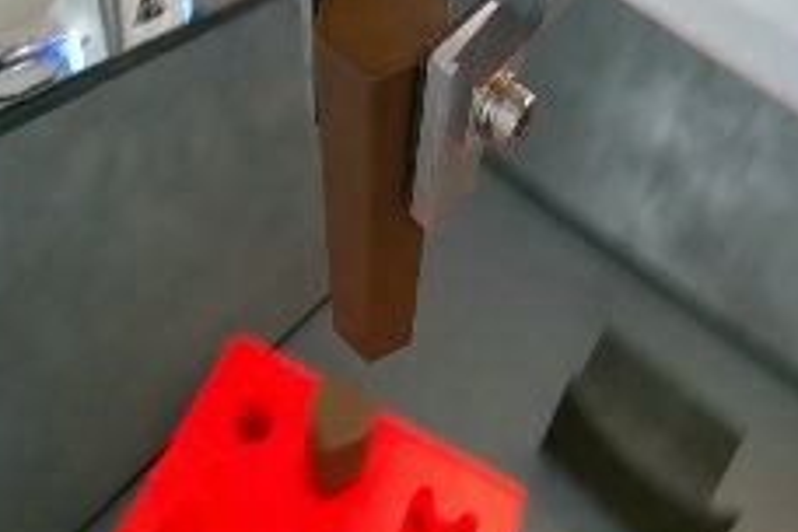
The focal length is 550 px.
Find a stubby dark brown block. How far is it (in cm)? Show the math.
Location: (344, 414)
Opposite edges: (313, 432), (368, 443)
Apparent size = √((368 - 313)² + (443 - 432)²) = 56 px
True size ≈ 3.4 cm
Depth = focal length × true size / apparent size = 550 × 3.4 / 56 = 33.4 cm
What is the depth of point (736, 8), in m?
0.062
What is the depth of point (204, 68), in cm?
46.3
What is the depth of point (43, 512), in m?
0.373
